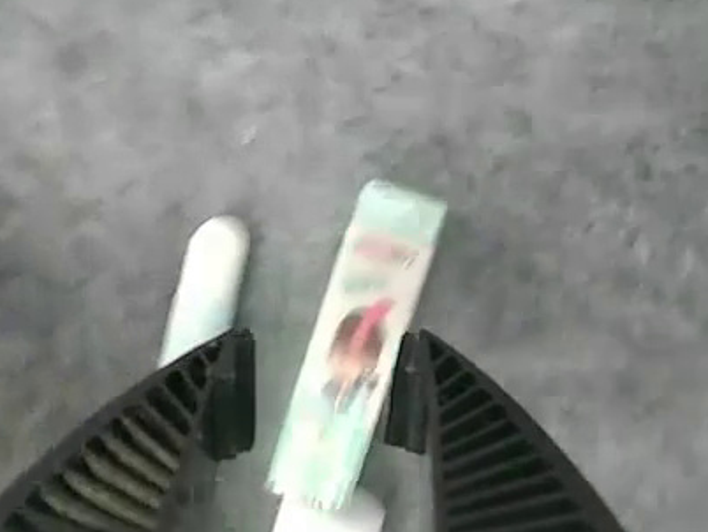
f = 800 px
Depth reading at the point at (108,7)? Approximately 6.9 inches.
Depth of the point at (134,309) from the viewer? It's roughly 7.0 inches from the lens.
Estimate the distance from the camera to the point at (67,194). Its depth is about 7.1 inches.
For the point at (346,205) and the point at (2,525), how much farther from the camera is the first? The gap is 3.2 inches.
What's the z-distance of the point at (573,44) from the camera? I'd estimate 6.2 inches.
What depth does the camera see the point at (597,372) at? Roughly 6.4 inches.
